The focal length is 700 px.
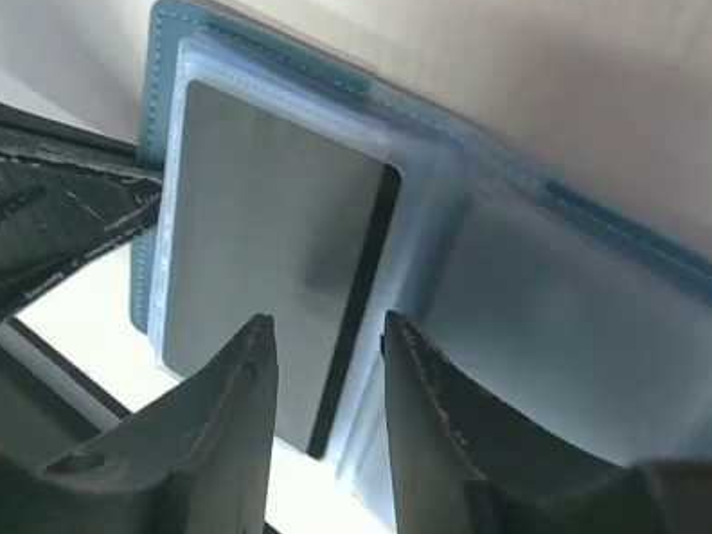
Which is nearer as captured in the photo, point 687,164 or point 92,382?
point 687,164

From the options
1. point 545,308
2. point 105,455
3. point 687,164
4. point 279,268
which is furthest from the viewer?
point 279,268

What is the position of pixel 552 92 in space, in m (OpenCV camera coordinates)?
(0.037, -0.033, 0.132)

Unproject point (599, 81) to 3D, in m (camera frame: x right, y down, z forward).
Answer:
(0.044, -0.033, 0.126)

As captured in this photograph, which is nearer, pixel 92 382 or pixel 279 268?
pixel 279 268

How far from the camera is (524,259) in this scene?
0.464ft

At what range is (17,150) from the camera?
6.04 inches

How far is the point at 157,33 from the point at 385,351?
0.313 ft

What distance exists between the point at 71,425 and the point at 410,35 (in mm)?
211

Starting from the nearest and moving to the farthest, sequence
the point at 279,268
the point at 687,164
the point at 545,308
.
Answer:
the point at 687,164 < the point at 545,308 < the point at 279,268

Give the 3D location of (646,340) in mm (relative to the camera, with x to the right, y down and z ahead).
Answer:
(55, 14, 135)

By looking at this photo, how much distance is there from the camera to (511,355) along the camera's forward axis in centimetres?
15.2

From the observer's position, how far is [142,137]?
17.8 cm

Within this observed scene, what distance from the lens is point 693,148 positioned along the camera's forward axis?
4.72 inches

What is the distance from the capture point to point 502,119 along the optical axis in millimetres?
138

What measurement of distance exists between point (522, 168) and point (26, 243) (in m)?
0.12

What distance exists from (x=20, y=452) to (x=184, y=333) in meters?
0.16

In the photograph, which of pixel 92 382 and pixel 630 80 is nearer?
pixel 630 80

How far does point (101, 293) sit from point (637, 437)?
169mm

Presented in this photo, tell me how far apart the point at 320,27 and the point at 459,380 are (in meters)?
0.09

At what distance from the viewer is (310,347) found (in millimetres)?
173

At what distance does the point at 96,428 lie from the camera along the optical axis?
271mm

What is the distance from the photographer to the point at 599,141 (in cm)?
12.9
